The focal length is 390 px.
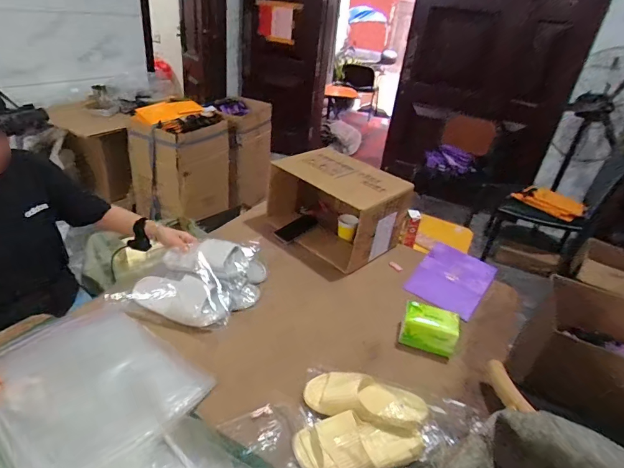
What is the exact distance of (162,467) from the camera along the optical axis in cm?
62.3

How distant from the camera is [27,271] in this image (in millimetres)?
1011

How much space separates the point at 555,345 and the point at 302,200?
0.935 metres

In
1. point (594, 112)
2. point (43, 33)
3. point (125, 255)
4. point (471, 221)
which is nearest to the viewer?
point (125, 255)

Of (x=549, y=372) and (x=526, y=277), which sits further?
(x=526, y=277)

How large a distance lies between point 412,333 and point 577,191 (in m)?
1.721

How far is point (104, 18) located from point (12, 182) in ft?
5.075

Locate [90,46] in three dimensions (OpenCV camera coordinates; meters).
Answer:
(-1.195, -1.009, 2.087)

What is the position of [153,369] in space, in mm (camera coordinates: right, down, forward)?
(-329, 283, 805)

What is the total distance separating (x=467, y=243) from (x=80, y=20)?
2198 mm

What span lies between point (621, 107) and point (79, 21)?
8.628 ft

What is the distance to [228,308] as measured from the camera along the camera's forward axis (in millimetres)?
923

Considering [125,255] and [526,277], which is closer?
[125,255]

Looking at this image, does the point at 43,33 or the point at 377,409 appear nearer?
the point at 377,409

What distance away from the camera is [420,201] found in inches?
104.11

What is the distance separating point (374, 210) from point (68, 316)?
81.4cm

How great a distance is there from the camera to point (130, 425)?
683 millimetres

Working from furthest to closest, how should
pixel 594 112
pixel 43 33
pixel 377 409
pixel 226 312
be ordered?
pixel 43 33 > pixel 594 112 > pixel 226 312 > pixel 377 409

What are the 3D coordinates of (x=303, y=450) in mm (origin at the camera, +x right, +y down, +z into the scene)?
(-15, 397, 707)

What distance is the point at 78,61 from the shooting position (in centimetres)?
208.7

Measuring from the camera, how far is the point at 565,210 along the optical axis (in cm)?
183.8

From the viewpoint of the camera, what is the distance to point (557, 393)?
4.037ft

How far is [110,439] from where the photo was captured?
0.659 metres
